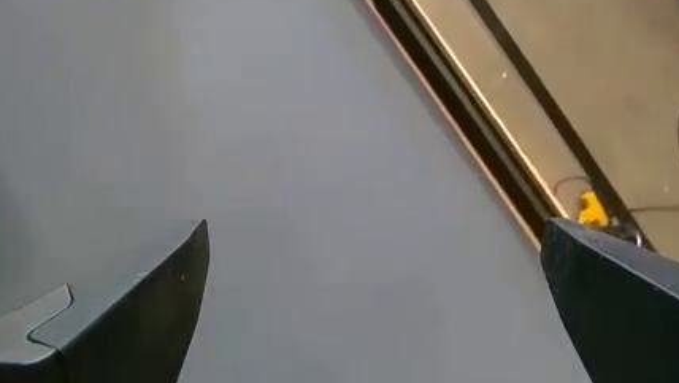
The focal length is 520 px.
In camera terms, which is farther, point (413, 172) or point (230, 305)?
point (413, 172)

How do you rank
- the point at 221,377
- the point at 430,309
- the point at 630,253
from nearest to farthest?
1. the point at 630,253
2. the point at 221,377
3. the point at 430,309

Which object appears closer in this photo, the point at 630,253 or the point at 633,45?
the point at 630,253

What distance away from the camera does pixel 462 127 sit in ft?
1.40

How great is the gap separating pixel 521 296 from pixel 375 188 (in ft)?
0.48

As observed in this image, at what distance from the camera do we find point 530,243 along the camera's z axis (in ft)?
1.40

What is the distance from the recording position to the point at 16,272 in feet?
0.93

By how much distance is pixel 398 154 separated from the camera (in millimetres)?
398

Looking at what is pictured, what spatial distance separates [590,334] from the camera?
92mm

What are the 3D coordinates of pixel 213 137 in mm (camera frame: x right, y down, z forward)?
(-84, -36, 344)

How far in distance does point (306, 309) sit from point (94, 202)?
0.480 ft

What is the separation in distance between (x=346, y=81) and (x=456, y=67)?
0.10 meters

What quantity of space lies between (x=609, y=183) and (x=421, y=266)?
1609 millimetres

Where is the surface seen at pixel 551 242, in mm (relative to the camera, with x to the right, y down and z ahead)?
(43, 10, 105)

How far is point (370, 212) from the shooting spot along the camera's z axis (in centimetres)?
37.6

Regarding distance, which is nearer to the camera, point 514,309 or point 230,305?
point 230,305

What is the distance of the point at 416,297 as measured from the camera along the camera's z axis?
0.37m

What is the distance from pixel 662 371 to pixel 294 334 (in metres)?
0.28

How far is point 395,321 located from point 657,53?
2.20m

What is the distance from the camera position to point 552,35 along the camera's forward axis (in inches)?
71.86

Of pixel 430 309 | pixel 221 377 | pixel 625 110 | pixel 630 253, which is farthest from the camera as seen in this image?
pixel 625 110

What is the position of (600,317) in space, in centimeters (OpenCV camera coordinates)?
(4.4, 2.1, 8.8)

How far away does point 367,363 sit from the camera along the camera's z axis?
1.139ft
